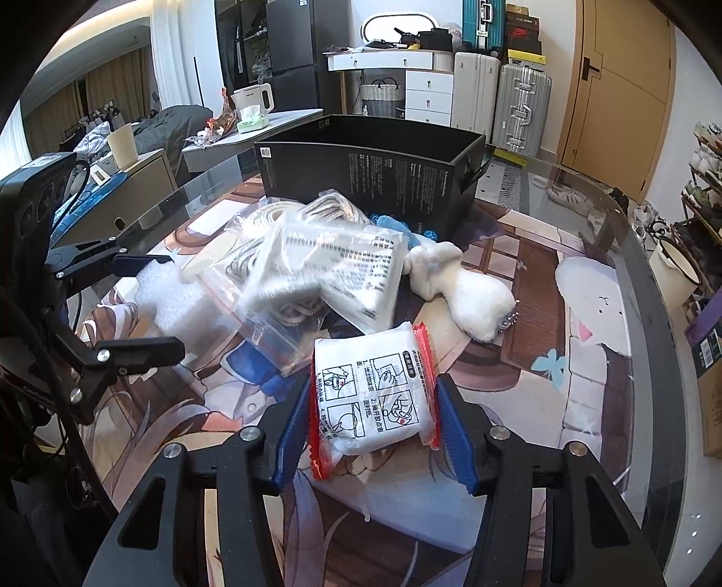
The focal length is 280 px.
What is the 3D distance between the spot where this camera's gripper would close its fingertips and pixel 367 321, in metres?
0.033

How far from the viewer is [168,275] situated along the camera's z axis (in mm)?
144

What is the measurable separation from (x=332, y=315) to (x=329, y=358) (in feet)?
0.165

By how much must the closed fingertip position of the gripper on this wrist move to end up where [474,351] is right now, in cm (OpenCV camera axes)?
(5.5, -1.5, 1.8)

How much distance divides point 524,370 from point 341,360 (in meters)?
0.102

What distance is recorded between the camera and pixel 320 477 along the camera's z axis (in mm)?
99

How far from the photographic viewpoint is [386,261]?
0.137 m

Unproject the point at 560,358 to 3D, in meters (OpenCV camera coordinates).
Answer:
(0.115, 0.028, 0.142)

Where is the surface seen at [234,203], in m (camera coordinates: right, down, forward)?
(-0.159, -0.126, 0.269)

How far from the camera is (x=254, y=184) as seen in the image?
11.78 inches

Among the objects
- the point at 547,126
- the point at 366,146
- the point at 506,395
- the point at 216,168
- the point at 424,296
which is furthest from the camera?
the point at 547,126

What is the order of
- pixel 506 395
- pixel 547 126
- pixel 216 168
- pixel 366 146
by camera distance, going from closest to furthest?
pixel 506 395
pixel 366 146
pixel 216 168
pixel 547 126

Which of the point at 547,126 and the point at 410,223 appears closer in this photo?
the point at 410,223

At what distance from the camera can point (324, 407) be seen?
102 mm

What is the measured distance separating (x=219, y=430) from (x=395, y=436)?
9.1 centimetres

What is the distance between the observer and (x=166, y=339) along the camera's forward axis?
118 millimetres

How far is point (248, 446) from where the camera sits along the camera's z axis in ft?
0.219

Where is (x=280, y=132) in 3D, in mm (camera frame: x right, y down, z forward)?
(-90, -174, 213)

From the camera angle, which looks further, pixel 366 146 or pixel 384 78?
pixel 384 78

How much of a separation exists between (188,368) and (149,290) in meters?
0.060

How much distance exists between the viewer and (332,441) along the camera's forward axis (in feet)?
0.322

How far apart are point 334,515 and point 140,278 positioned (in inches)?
7.72

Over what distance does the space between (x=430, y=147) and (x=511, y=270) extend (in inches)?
5.87

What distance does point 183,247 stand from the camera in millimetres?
221

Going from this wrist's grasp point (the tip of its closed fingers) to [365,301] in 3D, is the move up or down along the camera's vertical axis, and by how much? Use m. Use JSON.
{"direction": "up", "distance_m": 0.042}

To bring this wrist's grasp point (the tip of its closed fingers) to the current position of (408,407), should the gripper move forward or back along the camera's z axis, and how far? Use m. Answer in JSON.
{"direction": "back", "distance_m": 0.029}

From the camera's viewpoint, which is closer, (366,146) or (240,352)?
(240,352)
